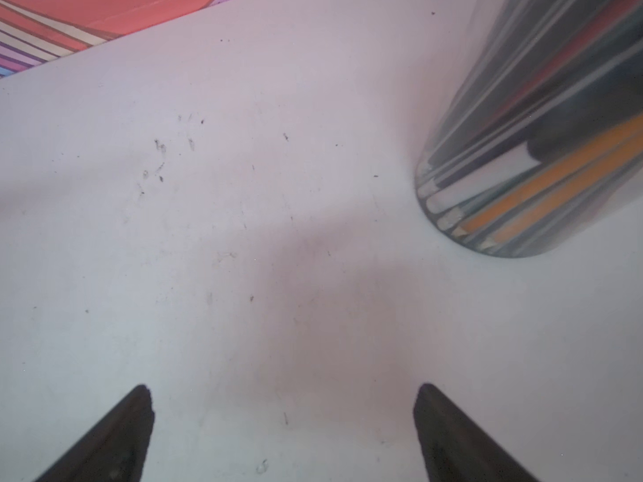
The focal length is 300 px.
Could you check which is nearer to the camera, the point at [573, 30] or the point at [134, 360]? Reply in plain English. The point at [573, 30] is in front.
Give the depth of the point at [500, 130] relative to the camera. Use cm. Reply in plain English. That's 12.4 centimeters.
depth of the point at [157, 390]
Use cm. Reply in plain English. It's roughly 15.6 centimeters from the lens.
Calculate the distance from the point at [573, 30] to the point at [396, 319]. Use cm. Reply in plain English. It comes to 12.4 centimeters.
